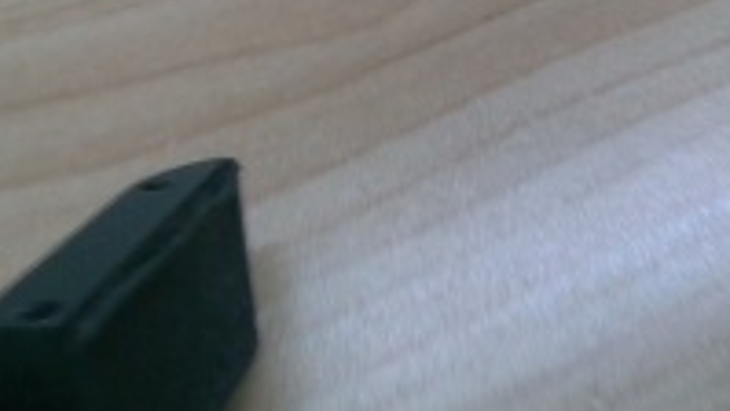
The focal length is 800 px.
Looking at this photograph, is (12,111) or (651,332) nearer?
(651,332)

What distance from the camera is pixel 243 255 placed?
9.2 centimetres

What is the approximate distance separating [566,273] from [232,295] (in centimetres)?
4.5

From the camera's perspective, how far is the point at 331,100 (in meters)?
0.123

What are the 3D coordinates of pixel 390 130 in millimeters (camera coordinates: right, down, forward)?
(4, -11, 120)

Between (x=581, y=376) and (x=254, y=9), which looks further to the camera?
(x=254, y=9)

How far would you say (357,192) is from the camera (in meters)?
0.116

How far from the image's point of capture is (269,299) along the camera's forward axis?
0.110m

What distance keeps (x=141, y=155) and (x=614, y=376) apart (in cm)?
7.3

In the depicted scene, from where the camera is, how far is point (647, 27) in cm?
12.4

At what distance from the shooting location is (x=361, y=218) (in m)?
0.114

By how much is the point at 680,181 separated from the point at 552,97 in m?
0.023

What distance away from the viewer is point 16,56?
13.1cm

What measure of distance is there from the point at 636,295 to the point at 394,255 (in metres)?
0.034

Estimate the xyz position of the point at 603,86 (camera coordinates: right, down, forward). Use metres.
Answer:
(0.037, -0.019, 0.120)

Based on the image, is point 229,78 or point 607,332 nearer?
point 607,332

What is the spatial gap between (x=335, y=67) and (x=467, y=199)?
0.099 ft

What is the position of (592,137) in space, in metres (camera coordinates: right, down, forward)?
(0.034, -0.010, 0.116)

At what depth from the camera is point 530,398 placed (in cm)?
10.1

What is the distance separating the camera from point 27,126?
0.412 ft

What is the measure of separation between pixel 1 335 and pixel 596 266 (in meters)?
0.072
